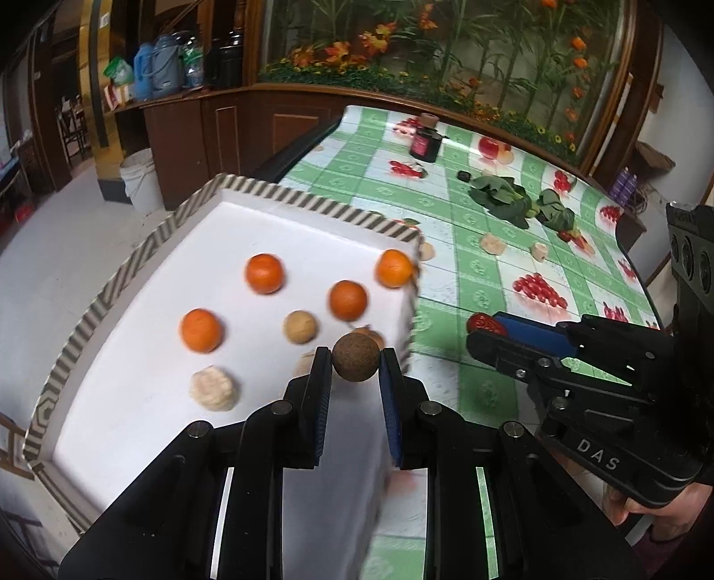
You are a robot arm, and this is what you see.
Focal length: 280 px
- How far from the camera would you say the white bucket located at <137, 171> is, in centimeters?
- 115.5 centimeters
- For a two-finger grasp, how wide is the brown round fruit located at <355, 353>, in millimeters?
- 20 millimeters
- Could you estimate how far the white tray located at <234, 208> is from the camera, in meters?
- 0.271 meters
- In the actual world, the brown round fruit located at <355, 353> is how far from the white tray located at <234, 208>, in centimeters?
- 23.6 centimeters
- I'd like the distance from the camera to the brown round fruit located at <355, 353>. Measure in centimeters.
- 11.3 centimeters
